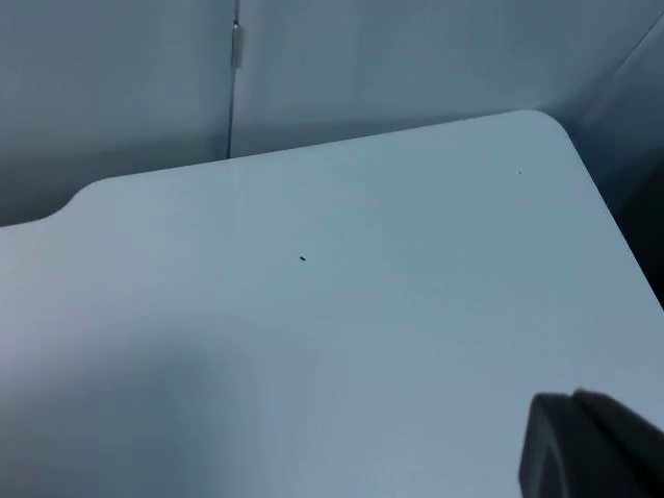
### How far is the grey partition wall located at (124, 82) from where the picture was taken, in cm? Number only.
50

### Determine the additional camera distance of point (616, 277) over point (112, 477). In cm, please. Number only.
15

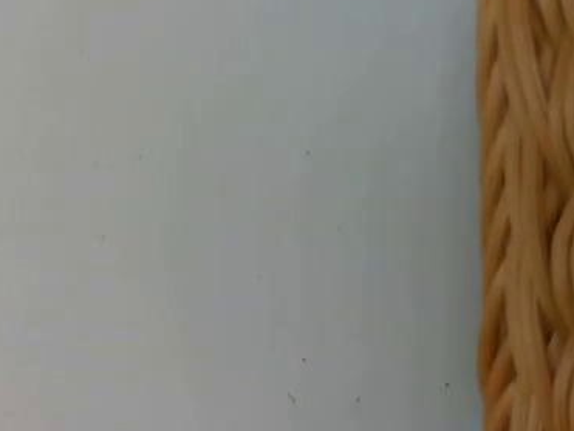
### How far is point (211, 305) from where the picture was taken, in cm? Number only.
20

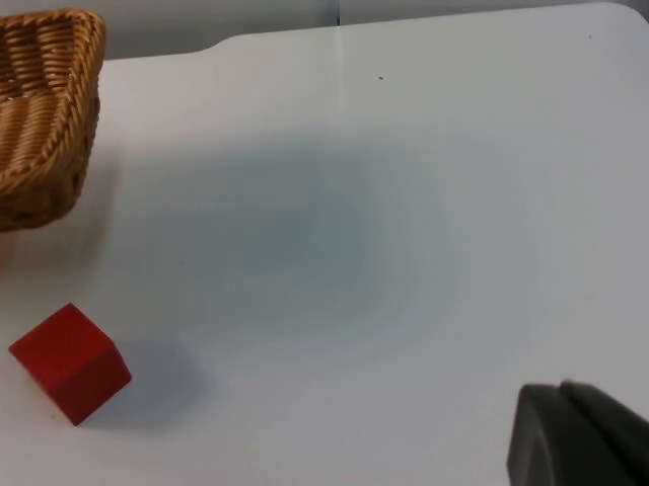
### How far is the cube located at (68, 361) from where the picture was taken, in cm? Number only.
39

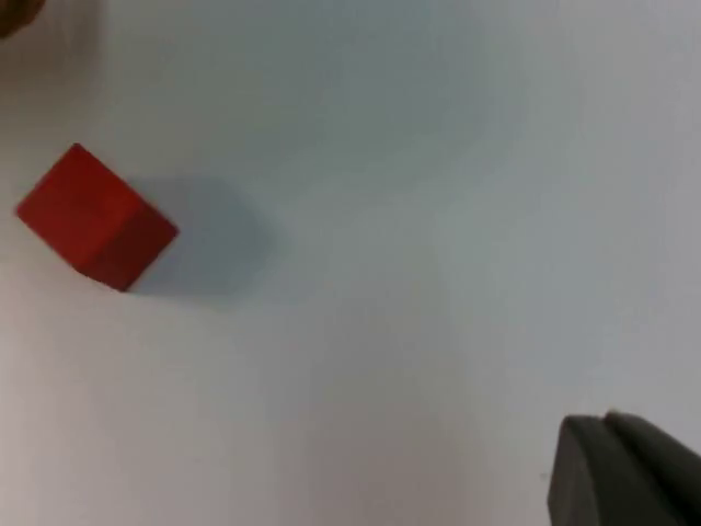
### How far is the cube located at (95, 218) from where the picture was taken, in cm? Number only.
33

